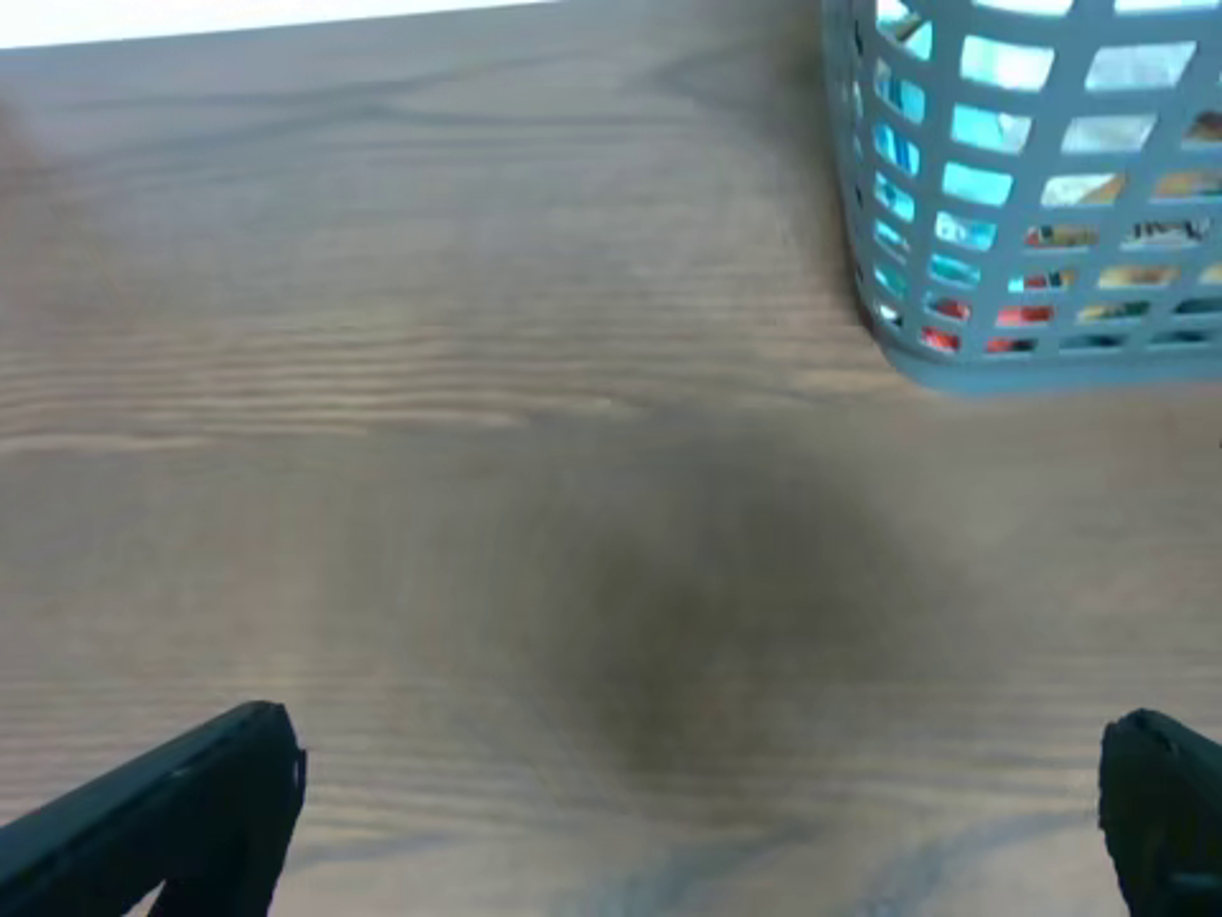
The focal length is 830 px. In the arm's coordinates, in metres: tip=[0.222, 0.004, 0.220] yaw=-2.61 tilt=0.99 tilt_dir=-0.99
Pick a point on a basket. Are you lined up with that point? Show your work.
Basket: pixel (1177, 187)
Going straight down, the gripper lands at: (735, 887)
Gap right in the image: about 0.149 m
Gap up in the image: about 0.193 m
Image right, in the arm's axes = (cos(yaw), sin(yaw)) = (cos(-2.61), sin(-2.61)) = (-0.862, -0.507)
Image up, in the arm's axes = (-sin(yaw), cos(yaw)) = (0.507, -0.862)
Move = gap right * image right + gap up * image up = 0.149 * (-0.862, -0.507) + 0.193 * (0.507, -0.862) = (-0.031, -0.242) m
Target = tip + move = (0.222, 0.004) + (-0.031, -0.242) = (0.191, -0.238) m
Distance to move = sqrt((-0.031)^2 + (-0.242)^2) = 0.244 m
Lined up (within 0.02 m)? 0.244 >= 0.02, so no
